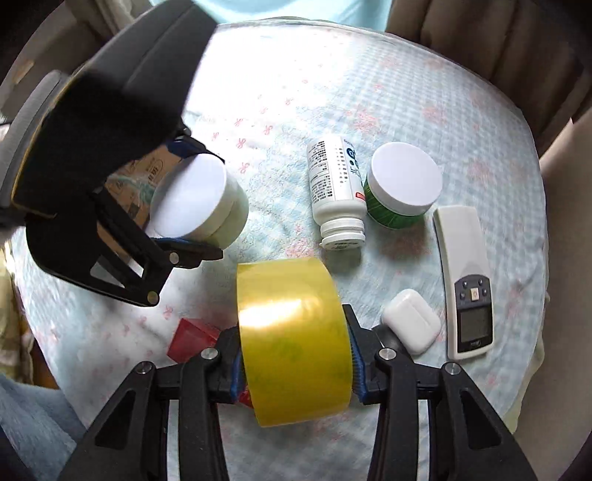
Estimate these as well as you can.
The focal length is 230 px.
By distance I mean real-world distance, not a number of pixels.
> Now find how far the point at (243, 85) is from the point at (397, 170).
Approximately 31.1 cm
> What's the camera depth reading for the point at (243, 85)?
Approximately 30.7 cm
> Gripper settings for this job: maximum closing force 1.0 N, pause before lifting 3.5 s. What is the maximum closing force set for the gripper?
The maximum closing force is 1.0 N.
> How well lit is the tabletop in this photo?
Brightly lit
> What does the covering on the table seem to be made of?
It seems to be made of patterned fabric.
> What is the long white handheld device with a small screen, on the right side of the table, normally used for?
Controlling an appliance remotely
> How far from the point at (313, 165) is the point at (249, 162)?
Approximately 9.0 cm
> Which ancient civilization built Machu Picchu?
The Inca
> Length of the straight line joining the point at (328, 145) and the small red box near (188, 338)?
Approximately 21.9 cm
